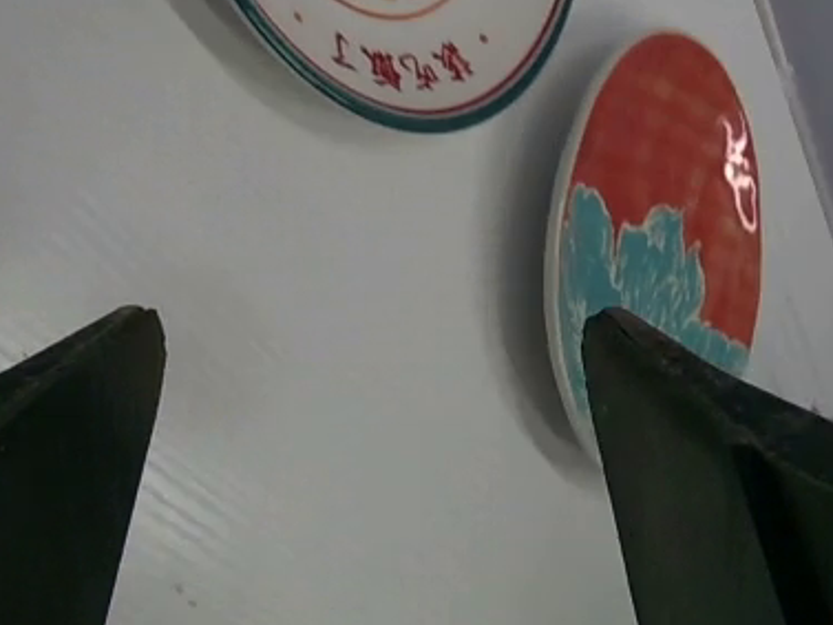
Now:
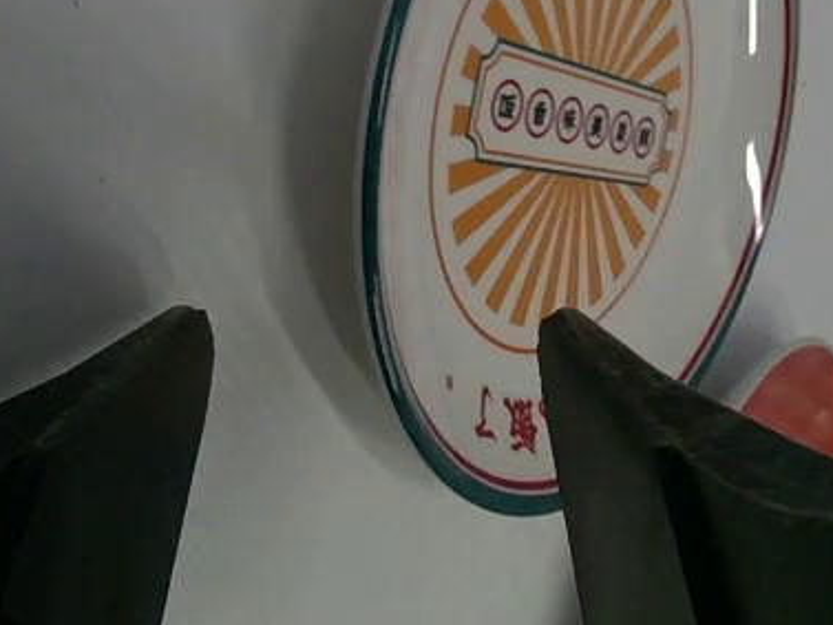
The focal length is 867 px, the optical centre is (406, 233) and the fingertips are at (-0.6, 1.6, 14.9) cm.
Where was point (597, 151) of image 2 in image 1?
out of view
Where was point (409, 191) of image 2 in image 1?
out of view
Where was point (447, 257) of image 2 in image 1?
out of view
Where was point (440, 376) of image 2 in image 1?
[290, 12]
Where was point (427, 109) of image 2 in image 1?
out of view
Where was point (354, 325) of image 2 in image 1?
out of view
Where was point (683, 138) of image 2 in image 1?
out of view
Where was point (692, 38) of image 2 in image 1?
out of view
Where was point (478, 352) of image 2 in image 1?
[323, 3]
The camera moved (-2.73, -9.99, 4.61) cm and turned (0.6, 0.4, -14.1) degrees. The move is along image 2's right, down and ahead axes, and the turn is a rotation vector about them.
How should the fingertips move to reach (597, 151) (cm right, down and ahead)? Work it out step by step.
In image 1: out of view, so can't triangulate
Estimated depth ~ 24.0 cm
Right of the camera = (x - centre x) * depth / focal length = (597 - 406) * 24.0 / 867 = 5.3 cm
Down from the camera = (y - centre y) * depth / focal length = (151 - 233) * 24.0 / 867 = -2.3 cm
From the fingertips = (right, down, depth) - fingertips = (5.3, -2.3, 24.0) - (-0.6, 1.6, 14.9) = (5.9, -3.9, 9.1) cm
Would closing now pinch that exact spot? no
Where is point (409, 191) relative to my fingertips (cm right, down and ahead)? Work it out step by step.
In image 1: out of view, so can't triangulate
Estimated depth ~ 18.5 cm
Right of the camera = (x - centre x) * depth / focal length = (409 - 406) * 18.5 / 867 = 0.1 cm
Down from the camera = (y - centre y) * depth / focal length = (191 - 233) * 18.5 / 867 = -0.9 cm
From the fingertips = (right, down, depth) - fingertips = (0.1, -0.9, 18.5) - (-0.6, 1.6, 14.9) = (0.7, -2.5, 3.6) cm
Would closing now pinch that exact spot? no
